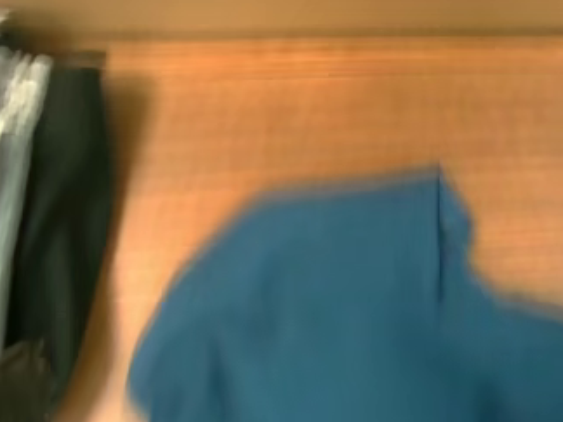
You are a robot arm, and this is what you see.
the blue fabric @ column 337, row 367 lateral position vs fingertips (millimetres)	6 right
the blue fabric forward distance from tips along the approach axis (millimetres)	179
